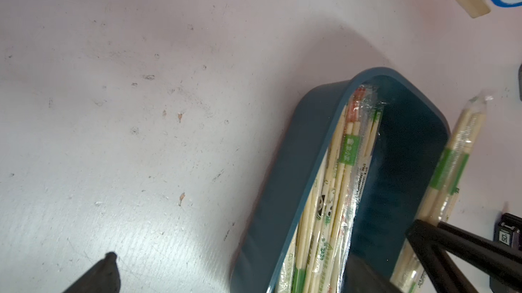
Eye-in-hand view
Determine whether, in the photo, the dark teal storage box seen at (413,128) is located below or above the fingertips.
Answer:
Above.
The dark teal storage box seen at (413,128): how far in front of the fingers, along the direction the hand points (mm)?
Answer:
161 millimetres.
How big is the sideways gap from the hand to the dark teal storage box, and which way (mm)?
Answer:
Right: 188 millimetres.
